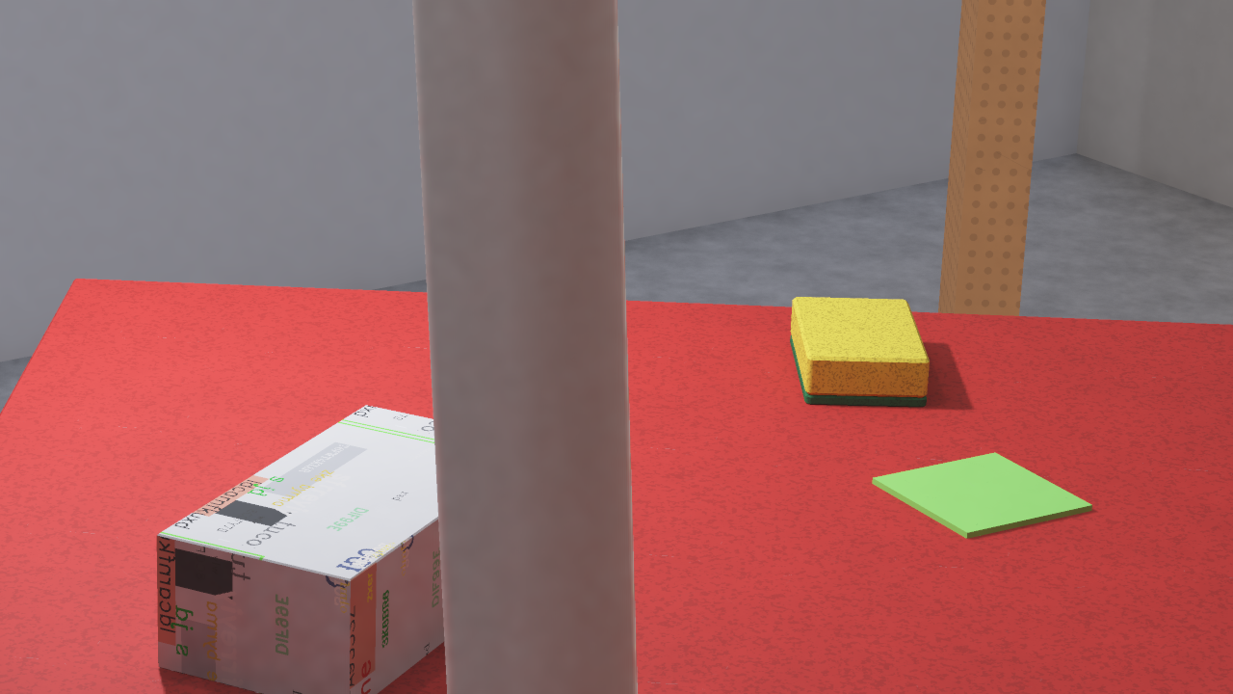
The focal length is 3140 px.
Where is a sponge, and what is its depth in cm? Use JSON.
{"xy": [858, 352], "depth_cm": 190.0}
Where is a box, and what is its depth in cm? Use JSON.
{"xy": [311, 566], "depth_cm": 147.3}
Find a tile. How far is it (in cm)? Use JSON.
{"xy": [982, 494], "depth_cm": 176.6}
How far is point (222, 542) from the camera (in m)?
1.496
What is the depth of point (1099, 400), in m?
1.926
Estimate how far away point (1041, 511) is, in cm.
174.6
